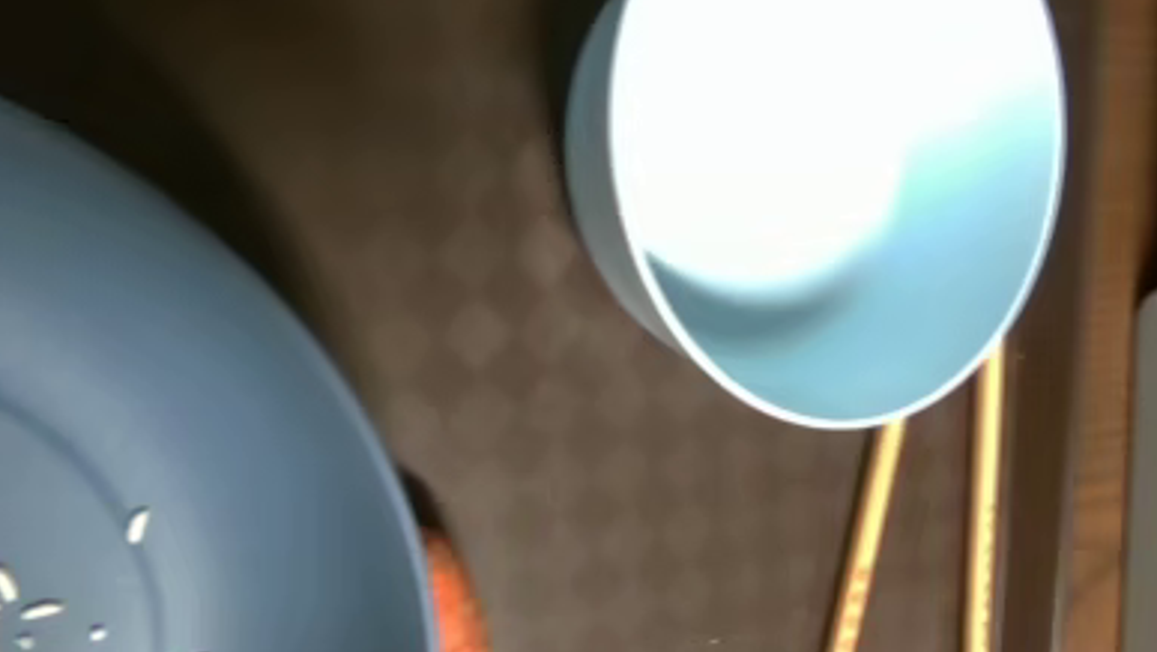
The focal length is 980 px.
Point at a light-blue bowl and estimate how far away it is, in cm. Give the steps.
Position in the image: (811, 127)
Endpoints: (569, 177), (1059, 177)
Apparent size = 1059 - 569 = 490 px
Physical size: about 11.2 cm
Depth = focal length * physical size / apparent size = 980 * 11.2 / 490 = 22.4 cm
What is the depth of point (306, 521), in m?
0.173
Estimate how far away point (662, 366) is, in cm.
23.8
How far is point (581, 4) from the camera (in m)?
0.212
